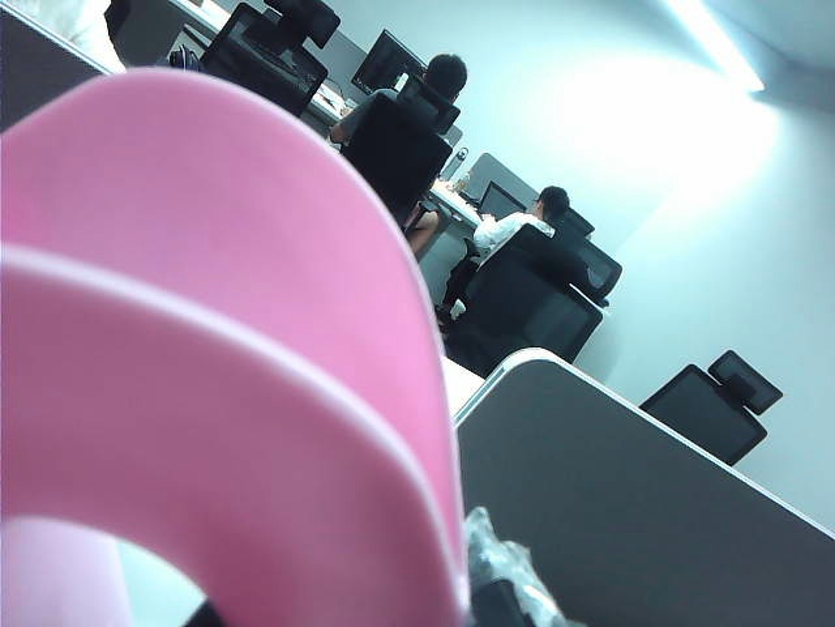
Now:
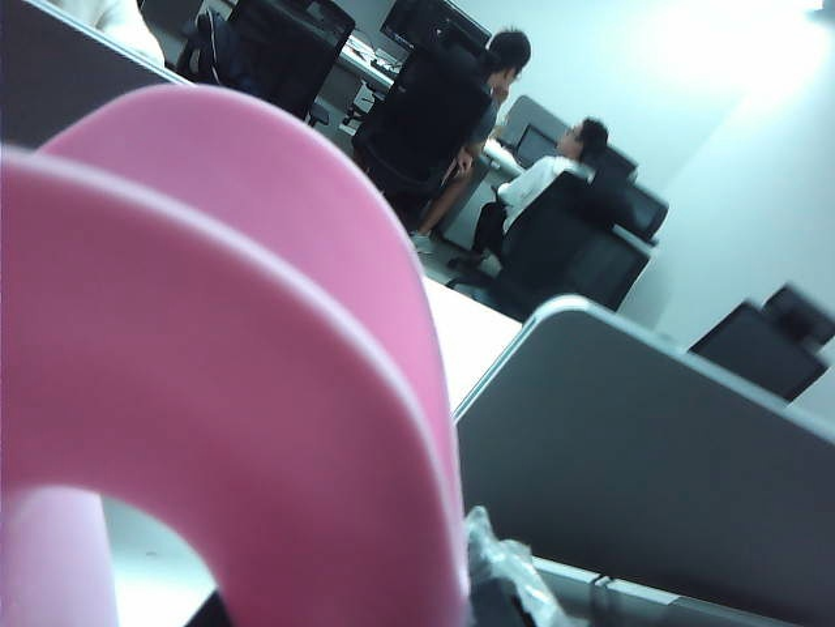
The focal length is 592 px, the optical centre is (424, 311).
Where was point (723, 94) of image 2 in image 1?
[672, 167]
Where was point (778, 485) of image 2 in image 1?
[733, 546]
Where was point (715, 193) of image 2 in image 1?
[663, 259]
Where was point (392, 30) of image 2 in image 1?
[362, 82]
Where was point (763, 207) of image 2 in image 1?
[708, 274]
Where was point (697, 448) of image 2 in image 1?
[656, 506]
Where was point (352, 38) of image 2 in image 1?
[324, 87]
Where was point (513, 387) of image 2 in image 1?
[479, 436]
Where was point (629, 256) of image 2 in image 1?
[583, 314]
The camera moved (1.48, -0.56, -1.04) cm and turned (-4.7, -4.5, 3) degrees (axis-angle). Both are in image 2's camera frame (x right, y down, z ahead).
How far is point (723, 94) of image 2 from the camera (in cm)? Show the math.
In image 1: (672, 167)
Lens distortion: small
Corrected for the turn = (672, 167) rotated by (4.7, 4.5, -3) degrees = (726, 93)
Parallax in x = 726 - 723 = 3 px, too small to triangulate
Depth ≈ 393.9 cm
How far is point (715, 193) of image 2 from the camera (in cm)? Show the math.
In image 1: (663, 259)
Lens distortion: small
Corrected for the turn = (663, 259) rotated by (4.7, 4.5, -3) degrees = (718, 192)
Parallax in x = 718 - 715 = 3 px, too small to triangulate
Depth ≈ 371.0 cm
